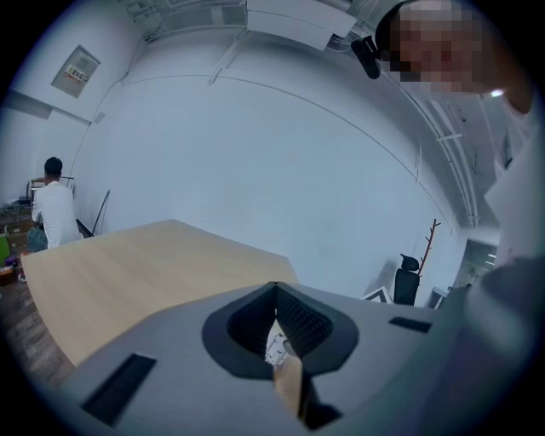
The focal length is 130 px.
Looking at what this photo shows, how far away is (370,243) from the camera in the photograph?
1.049 meters

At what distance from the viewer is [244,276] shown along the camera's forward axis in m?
0.544

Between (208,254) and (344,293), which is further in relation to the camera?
(344,293)

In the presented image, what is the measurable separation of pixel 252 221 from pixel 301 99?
1128 millimetres

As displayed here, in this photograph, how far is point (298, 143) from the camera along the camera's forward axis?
0.901 meters

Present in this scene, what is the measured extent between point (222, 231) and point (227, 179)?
0.387 m

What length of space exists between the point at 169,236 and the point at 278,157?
0.883 meters

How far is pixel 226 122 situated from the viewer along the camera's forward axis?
83.4cm

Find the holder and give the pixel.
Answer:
(275,344)

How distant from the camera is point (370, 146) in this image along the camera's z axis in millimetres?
955

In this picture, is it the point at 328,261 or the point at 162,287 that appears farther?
the point at 328,261

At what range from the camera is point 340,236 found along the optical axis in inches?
39.67

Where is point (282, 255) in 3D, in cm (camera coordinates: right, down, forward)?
(7.7, 29.1, 98.0)

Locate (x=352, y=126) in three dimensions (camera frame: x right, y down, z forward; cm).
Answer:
(73.1, -84.1, 92.1)

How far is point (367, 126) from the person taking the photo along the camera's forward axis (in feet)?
3.059

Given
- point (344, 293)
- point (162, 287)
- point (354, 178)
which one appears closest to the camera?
point (162, 287)

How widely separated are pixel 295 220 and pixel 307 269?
1.437 ft

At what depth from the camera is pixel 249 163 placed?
2.919 ft
